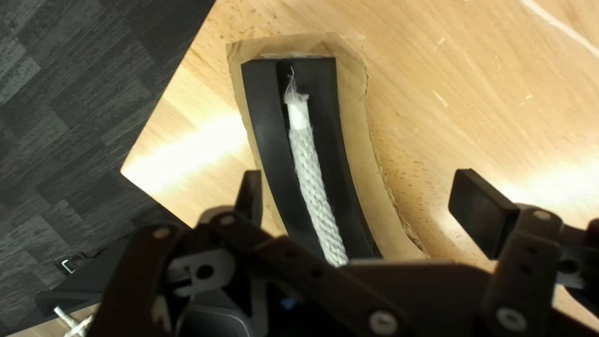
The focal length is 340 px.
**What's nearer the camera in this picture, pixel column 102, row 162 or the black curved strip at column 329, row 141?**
the black curved strip at column 329, row 141

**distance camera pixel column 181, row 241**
101 mm

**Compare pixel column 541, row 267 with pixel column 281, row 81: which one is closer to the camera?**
pixel column 541, row 267

